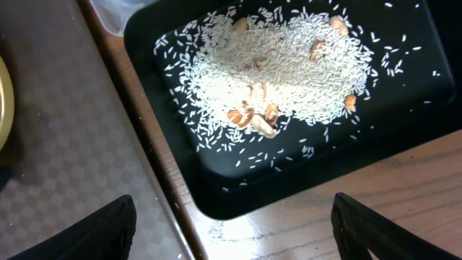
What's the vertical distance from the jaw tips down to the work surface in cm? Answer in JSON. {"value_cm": 13.7}
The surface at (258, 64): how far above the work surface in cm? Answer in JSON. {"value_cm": 0.0}
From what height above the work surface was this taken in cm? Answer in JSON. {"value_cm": 22.6}
